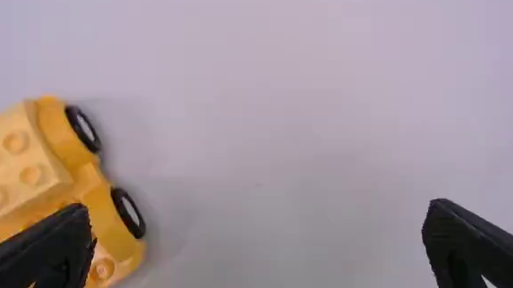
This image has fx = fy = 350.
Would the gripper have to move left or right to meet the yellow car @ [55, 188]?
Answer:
left
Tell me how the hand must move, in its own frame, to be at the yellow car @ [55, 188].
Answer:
left: 0.088 m, then down: 0.031 m, then forward: 0.047 m
